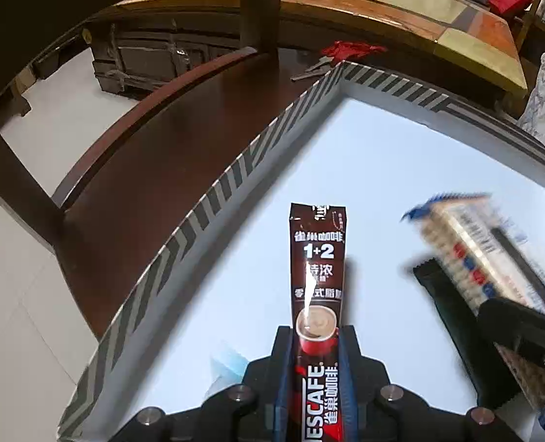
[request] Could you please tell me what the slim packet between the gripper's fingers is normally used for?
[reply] It is normally used to make a cup of instant coffee.
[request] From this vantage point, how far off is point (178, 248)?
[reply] 0.140 metres.
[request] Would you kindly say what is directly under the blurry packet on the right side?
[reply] A dark, flat object
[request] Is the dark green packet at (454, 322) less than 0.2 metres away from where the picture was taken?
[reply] Yes.
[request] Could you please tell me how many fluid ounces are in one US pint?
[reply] 16 fluid ounces
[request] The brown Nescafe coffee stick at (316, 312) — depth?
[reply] 0.112 metres.
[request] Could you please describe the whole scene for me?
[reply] A black gripper is reaching over a white surface with a grey striped border, with a slim brown packet between its fingers. A blurry, light-coloured packet and a dark object are on the right. Dark wooden furniture and a pale floor can be seen in the background.
